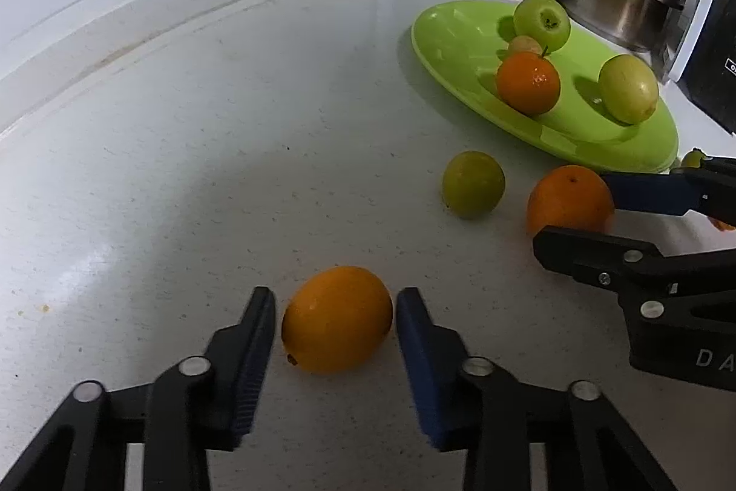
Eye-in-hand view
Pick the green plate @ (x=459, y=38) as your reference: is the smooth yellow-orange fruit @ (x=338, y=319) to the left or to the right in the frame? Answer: Left.
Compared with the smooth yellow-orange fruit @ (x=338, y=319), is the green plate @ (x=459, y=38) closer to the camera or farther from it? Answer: Farther.
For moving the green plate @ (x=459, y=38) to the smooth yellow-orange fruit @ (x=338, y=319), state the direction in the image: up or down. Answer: Down.
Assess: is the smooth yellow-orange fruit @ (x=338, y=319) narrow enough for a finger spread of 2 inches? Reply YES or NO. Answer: YES.
